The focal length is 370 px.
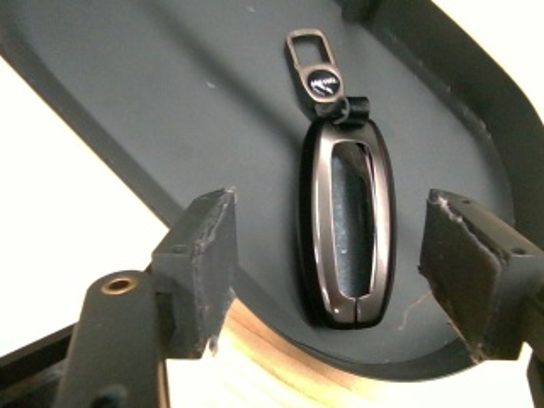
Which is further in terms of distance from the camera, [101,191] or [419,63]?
[419,63]

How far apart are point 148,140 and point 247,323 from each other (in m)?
0.090

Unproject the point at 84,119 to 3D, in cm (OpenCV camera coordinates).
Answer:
(-8.1, -3.6, 16.5)

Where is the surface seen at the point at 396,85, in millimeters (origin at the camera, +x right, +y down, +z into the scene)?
(66, -62, 190)

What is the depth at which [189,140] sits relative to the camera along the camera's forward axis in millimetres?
169

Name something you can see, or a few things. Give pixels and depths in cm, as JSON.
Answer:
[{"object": "key fob", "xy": [347, 225], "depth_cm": 14.9}, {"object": "black oval tray", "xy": [152, 109], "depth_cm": 17.0}]

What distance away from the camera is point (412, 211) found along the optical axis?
0.174 metres

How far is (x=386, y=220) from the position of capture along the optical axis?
0.148 m

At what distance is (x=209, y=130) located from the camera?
17.1 centimetres

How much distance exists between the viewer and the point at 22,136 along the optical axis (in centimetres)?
16.2

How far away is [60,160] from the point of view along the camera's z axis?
161 millimetres

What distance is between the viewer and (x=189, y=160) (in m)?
0.167

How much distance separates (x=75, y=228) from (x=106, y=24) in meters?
0.096

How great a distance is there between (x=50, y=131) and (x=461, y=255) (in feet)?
0.544

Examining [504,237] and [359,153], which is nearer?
[504,237]

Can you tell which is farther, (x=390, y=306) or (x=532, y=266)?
(x=390, y=306)

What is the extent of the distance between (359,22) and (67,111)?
0.491 feet

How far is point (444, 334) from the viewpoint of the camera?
0.160 metres
